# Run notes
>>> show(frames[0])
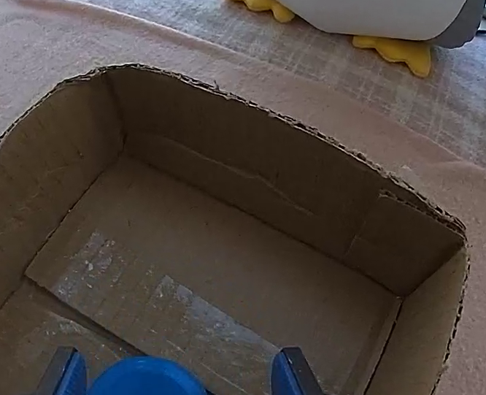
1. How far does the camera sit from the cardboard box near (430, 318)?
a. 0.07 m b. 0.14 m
b
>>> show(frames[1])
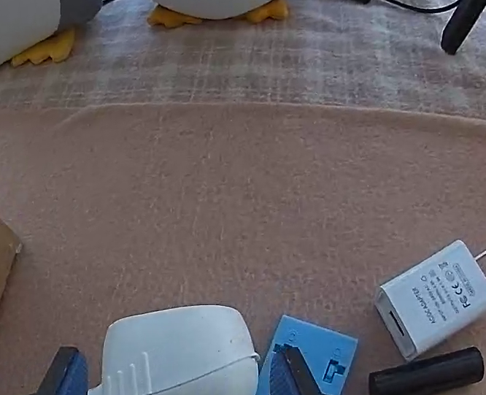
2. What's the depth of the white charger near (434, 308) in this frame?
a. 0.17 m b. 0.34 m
a
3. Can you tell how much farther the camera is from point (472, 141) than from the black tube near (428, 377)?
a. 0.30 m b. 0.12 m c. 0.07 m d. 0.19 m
c
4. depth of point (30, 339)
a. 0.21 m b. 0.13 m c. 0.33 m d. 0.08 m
a
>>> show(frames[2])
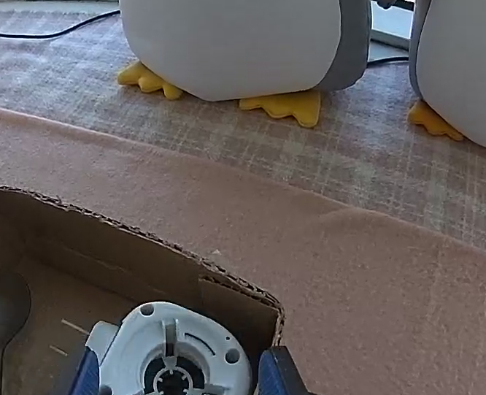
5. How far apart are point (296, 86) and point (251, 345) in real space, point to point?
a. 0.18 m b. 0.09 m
a
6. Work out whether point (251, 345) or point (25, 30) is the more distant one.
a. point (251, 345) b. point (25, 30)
b
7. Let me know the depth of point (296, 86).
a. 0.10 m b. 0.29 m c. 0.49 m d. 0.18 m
b
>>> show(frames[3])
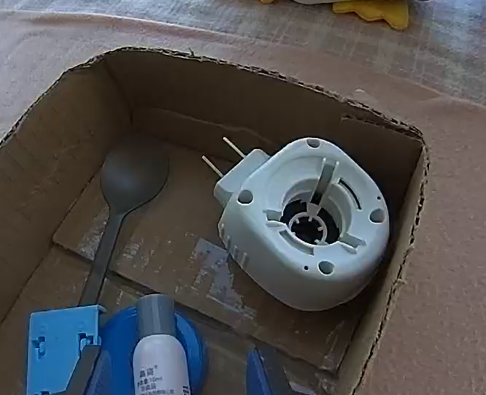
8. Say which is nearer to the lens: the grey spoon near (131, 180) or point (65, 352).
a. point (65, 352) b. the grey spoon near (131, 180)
a
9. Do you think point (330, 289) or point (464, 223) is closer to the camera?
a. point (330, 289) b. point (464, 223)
a
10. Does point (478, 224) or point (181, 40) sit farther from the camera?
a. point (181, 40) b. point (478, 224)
a
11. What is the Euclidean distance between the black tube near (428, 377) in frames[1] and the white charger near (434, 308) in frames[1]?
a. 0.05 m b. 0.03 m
b
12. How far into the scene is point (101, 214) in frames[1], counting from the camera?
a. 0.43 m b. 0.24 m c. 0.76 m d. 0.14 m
b
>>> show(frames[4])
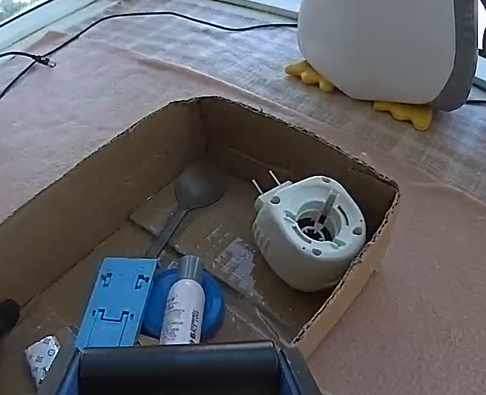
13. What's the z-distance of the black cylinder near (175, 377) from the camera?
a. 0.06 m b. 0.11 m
b
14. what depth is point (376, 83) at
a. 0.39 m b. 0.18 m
a
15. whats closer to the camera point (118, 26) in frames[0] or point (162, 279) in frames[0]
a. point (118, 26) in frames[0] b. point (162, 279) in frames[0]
b
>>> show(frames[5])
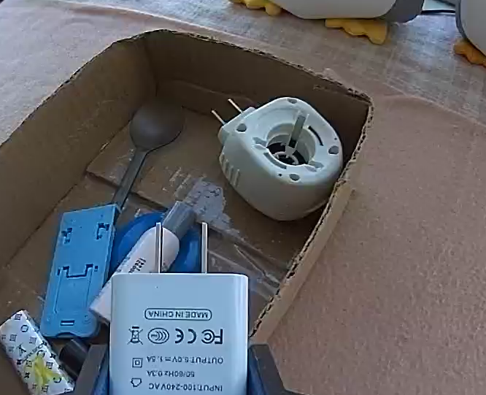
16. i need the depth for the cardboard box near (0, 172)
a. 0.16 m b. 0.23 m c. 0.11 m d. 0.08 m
b
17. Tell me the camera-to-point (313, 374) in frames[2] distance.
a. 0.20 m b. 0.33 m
a
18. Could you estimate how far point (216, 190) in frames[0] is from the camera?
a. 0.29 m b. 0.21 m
b
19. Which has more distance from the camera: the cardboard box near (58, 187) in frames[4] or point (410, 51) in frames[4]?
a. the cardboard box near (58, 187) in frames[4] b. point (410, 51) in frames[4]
b
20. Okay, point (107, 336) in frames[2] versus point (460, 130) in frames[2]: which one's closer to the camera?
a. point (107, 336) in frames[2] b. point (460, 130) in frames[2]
a
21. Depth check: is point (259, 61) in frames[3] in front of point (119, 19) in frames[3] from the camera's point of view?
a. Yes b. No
a
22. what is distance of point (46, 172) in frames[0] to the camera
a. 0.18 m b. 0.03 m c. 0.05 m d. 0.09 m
a
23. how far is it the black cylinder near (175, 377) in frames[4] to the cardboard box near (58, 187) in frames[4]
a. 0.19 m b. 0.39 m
a
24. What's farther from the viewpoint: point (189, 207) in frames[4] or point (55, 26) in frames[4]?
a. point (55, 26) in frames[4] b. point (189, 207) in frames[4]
a
